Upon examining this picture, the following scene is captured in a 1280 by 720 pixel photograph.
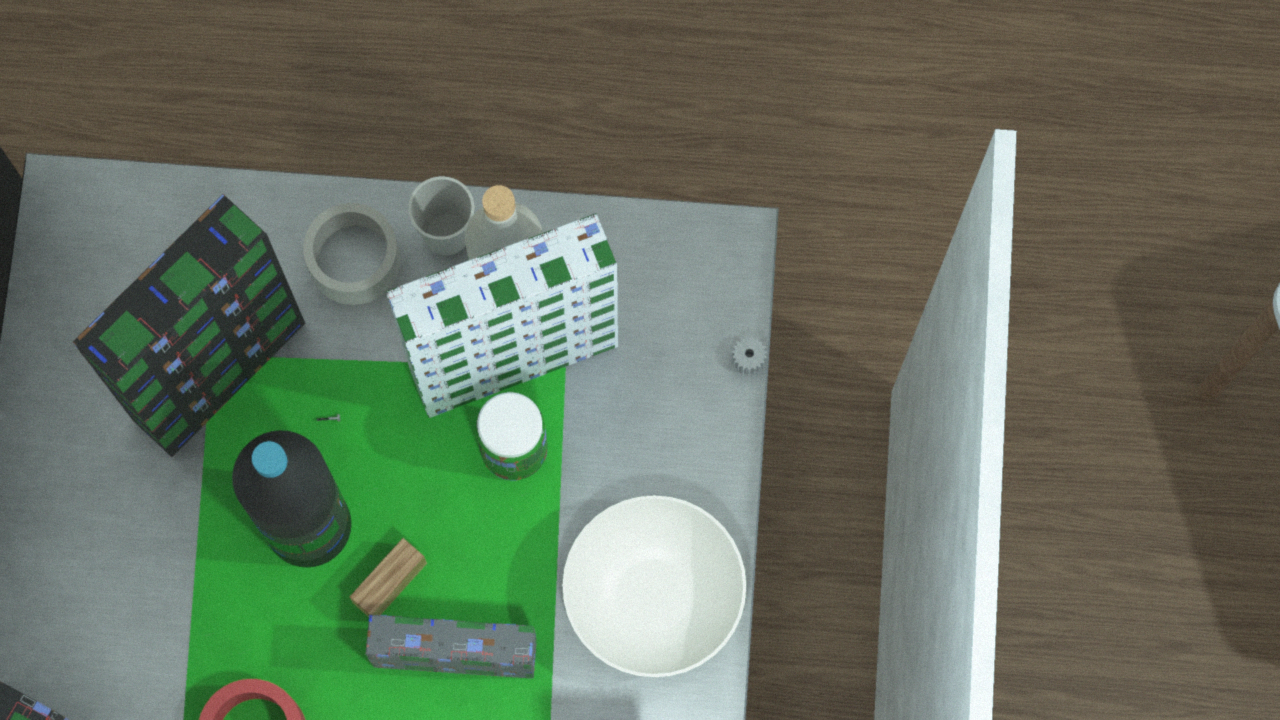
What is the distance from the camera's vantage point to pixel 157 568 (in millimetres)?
2701

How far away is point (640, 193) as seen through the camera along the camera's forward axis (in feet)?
11.887

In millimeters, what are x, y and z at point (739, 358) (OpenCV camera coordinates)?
(102, -2, 2738)

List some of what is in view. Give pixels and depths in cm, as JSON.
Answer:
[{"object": "box", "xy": [451, 646], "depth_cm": 259.1}]

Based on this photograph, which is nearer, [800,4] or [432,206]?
[432,206]

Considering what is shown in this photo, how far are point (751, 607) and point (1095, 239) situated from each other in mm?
1123

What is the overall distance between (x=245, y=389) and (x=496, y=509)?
0.947 feet

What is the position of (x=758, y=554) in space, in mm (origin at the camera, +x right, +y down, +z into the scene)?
(155, 255, 3498)

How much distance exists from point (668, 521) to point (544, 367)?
20.3cm

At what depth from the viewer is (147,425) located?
2.593m

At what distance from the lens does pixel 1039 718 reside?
344.5 centimetres

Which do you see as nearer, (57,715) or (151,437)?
(57,715)

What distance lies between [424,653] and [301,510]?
0.214 metres

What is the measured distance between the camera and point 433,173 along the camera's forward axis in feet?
11.906

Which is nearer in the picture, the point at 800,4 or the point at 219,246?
the point at 219,246

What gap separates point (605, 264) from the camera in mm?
2473

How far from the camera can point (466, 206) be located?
2744mm

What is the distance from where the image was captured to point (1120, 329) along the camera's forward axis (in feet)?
11.738
